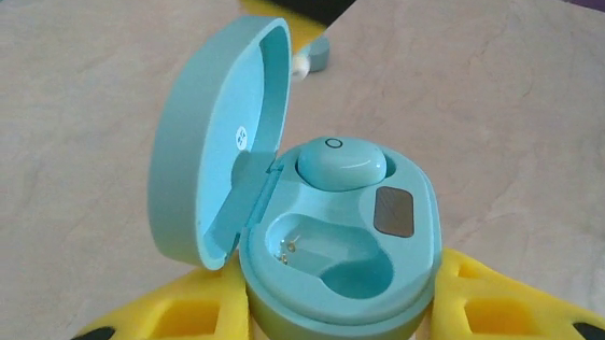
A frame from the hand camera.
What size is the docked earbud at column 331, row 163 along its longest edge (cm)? 2.1 cm
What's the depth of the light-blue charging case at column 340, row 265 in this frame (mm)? 84 mm
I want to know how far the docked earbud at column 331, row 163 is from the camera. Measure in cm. 9.5 cm
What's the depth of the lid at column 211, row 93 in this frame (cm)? 6.3 cm
